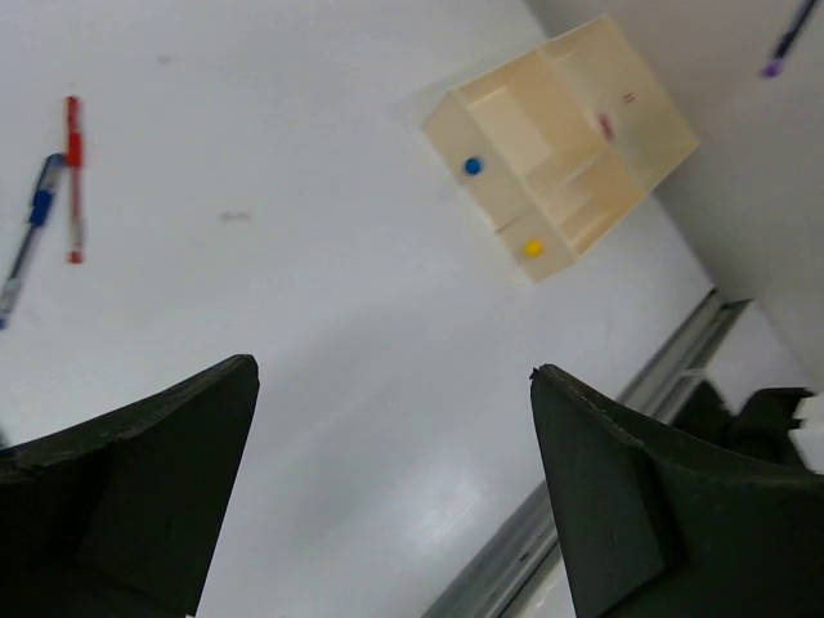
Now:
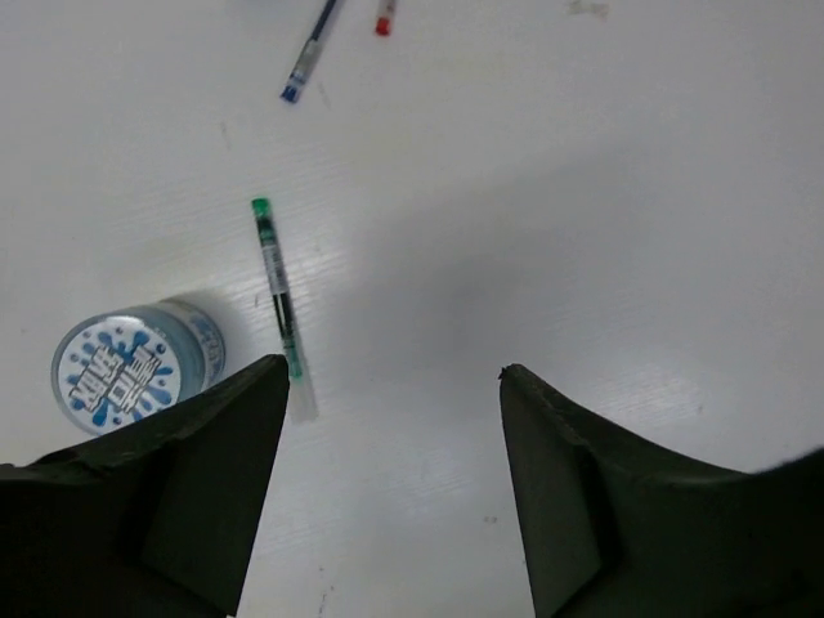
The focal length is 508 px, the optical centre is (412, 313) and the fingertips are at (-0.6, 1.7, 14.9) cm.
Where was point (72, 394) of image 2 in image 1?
out of view
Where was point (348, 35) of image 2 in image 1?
[45, 268]
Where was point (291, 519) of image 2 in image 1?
out of view
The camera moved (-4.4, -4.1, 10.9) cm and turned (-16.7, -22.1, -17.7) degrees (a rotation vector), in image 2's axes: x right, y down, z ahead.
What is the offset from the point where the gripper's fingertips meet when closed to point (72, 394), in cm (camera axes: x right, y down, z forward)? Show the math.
In image 1: out of view, so can't triangulate
Depth ~ 24.3 cm
Right of the camera ~ -16.5 cm
Down from the camera ~ 3.9 cm
From the fingertips = (right, down, depth) - fingertips = (-16.5, 3.9, 24.3) - (-0.6, 1.7, 14.9) = (-15.9, 2.2, 9.4) cm
Is that point where the fingertips would close? no
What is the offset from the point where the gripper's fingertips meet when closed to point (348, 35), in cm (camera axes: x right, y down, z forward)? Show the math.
In image 1: (45, 268)
Lens distortion: small, but the point shifts too little to triangulate reliably
Depth ~ 30.5 cm
Right of the camera ~ -3.9 cm
Down from the camera ~ -16.9 cm
From the fingertips = (right, down, depth) - fingertips = (-3.9, -16.9, 30.5) - (-0.6, 1.7, 14.9) = (-3.3, -18.6, 15.6) cm
Is that point where the fingertips would close? no
